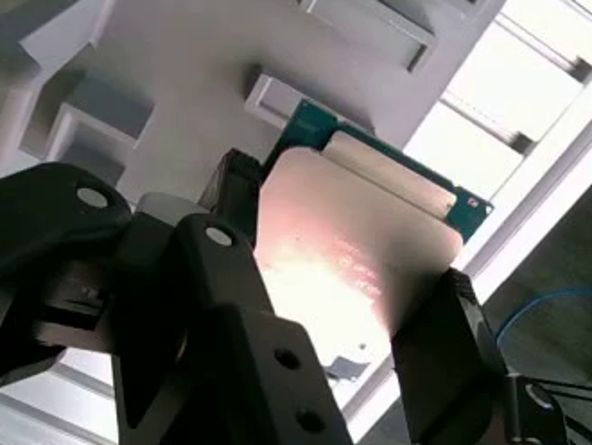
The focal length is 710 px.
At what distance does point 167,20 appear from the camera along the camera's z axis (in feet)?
1.00

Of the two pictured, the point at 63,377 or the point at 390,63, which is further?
the point at 63,377

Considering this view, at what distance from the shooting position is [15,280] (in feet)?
0.30

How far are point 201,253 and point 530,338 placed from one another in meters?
1.41

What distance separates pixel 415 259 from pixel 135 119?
183mm

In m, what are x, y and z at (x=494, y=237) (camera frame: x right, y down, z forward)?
(0.099, 0.008, 0.360)

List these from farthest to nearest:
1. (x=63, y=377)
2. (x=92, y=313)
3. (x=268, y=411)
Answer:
(x=63, y=377)
(x=92, y=313)
(x=268, y=411)

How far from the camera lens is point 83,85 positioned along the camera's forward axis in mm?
304

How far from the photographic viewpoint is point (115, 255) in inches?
4.27

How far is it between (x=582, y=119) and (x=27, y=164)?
0.852 feet

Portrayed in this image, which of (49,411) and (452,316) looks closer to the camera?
(452,316)

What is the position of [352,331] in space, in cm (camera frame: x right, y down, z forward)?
(1.2, 2.4, 15.6)

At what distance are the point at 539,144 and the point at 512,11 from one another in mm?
63

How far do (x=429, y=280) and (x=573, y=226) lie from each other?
123.4 centimetres

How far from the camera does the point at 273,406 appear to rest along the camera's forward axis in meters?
0.08

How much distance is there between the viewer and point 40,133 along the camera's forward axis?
12.92 inches

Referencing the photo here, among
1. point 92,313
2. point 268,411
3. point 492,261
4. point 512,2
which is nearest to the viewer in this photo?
point 268,411

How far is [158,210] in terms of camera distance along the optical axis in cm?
12.4

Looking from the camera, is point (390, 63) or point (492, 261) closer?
point (390, 63)

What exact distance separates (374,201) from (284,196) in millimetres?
19

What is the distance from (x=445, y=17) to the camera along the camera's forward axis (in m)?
0.31

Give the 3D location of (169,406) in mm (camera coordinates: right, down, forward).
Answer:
(-18, 26, 96)

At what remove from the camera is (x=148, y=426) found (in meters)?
0.10
